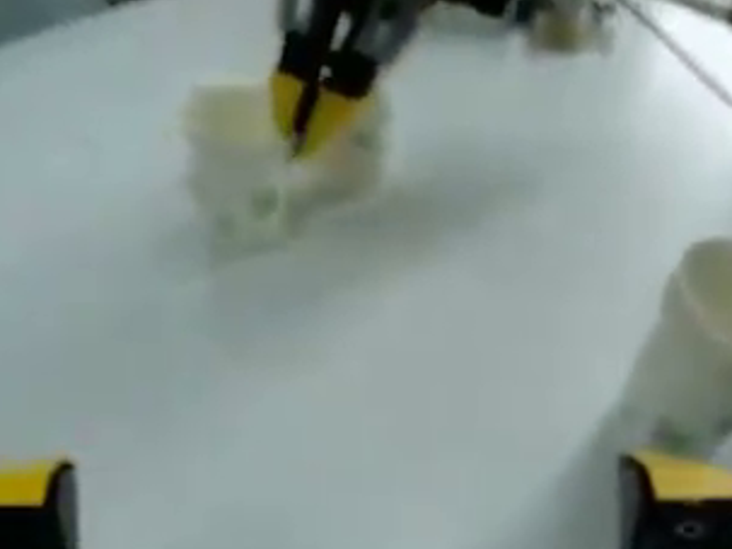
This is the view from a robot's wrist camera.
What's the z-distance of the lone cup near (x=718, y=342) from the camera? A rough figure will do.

Around 15 cm.

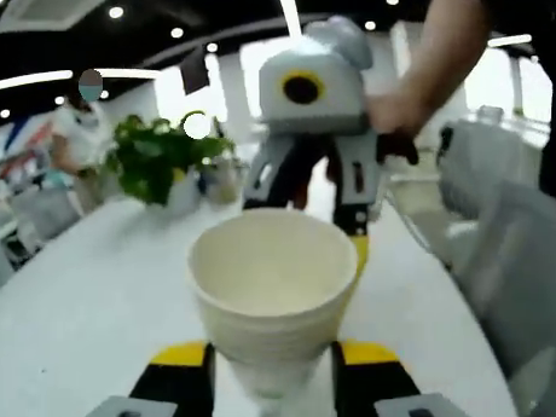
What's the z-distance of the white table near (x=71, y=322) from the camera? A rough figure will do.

Around 31 cm.

